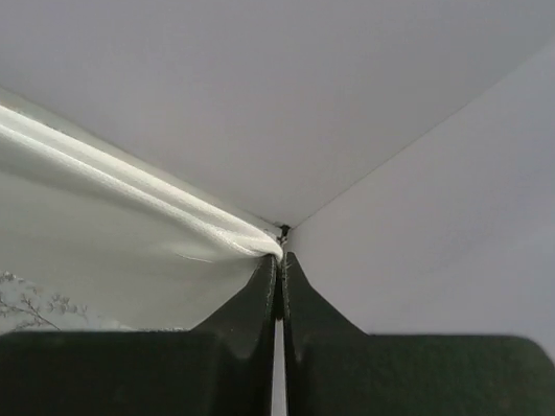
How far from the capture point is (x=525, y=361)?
0.105ft

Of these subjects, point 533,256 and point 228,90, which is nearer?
point 533,256

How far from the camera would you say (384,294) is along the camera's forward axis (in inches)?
21.42

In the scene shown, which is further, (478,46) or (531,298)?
(478,46)

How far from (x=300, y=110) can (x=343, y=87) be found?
75mm

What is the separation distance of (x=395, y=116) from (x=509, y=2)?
198mm

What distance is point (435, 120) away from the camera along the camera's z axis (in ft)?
1.982

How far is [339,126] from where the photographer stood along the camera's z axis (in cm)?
63.6

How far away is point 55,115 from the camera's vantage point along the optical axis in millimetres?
683

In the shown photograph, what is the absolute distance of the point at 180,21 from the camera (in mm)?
536

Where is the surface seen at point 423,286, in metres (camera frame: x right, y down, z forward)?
(0.177, 0.095, 0.493)

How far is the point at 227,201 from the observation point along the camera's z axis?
0.807 meters

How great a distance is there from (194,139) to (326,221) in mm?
274

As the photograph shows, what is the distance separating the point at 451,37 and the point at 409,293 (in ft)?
1.060

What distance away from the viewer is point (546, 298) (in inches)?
14.43

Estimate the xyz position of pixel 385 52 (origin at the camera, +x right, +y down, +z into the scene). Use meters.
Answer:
(0.141, -0.203, 0.533)

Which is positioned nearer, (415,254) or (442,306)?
(442,306)
